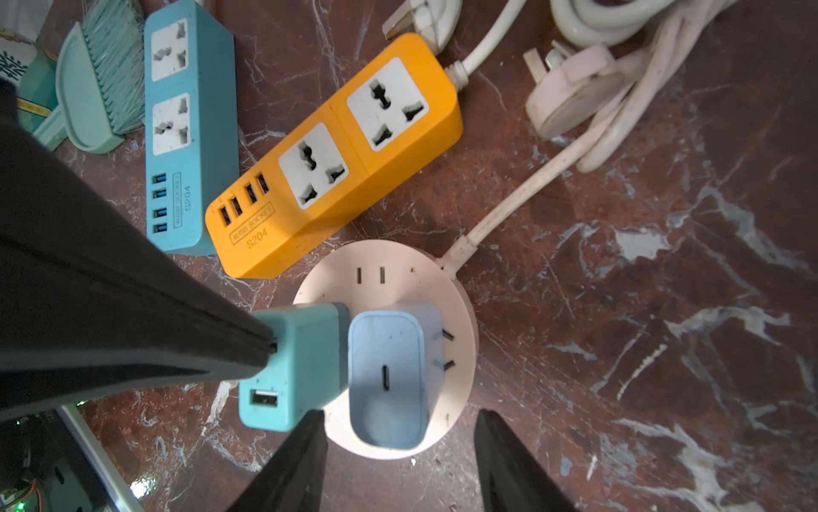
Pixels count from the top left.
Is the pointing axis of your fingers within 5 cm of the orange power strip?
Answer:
No
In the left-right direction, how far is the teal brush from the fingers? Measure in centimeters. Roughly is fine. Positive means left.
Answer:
26
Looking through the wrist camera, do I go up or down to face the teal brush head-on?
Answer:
up
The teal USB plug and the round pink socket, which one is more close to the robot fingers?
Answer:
teal USB plug
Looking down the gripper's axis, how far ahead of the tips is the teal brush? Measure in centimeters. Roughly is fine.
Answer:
22
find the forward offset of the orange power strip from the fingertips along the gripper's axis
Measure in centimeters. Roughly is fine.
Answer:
10
